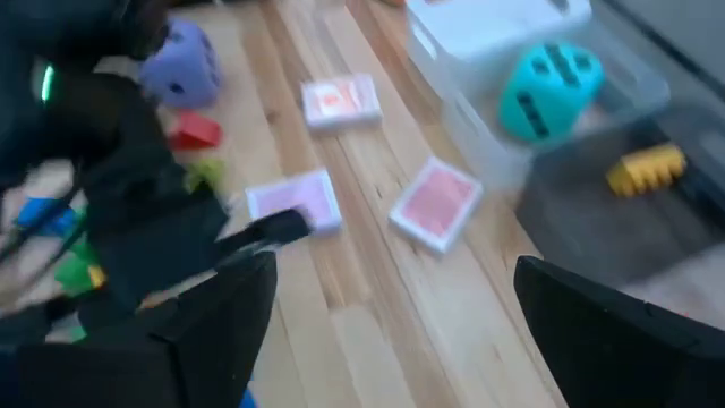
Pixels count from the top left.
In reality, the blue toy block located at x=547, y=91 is 78 mm wide.
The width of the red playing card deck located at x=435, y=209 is 68 mm.
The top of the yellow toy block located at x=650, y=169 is 38 mm above the work surface.
